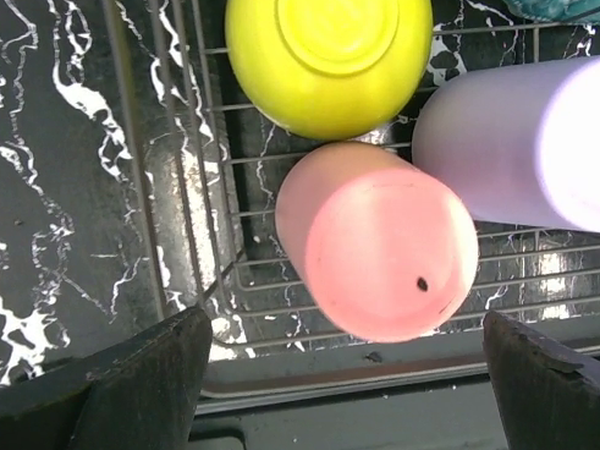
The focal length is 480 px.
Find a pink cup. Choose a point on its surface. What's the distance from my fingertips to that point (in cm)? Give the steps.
Where the fingertips would meet: at (348, 322), depth ≈ 14.9 cm
Pink cup: at (378, 237), depth ≈ 15.8 cm
Ahead = object depth − fingertip depth = 15.8 − 14.9 = 0.9 cm
Right of the fingertips ≈ 1.0 cm
Down from the fingertips ≈ -2.7 cm
Total distance = √(ahead² + right² + down²) = √(0.9² + 1.0² + (-2.7)²) = 3.0 cm
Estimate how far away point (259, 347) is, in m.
0.326
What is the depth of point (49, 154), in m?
0.282
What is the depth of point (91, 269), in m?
0.300
